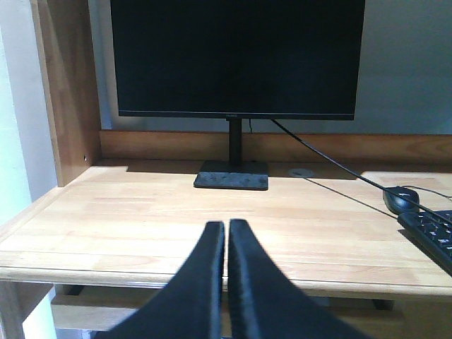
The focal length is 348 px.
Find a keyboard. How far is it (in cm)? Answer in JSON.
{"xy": [430, 237], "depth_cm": 53.7}
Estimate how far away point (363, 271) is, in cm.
51.0
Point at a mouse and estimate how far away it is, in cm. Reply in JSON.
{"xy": [400, 200], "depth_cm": 68.1}
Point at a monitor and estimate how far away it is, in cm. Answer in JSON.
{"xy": [237, 57], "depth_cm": 73.1}
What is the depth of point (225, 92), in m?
0.754
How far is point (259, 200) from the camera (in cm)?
72.3
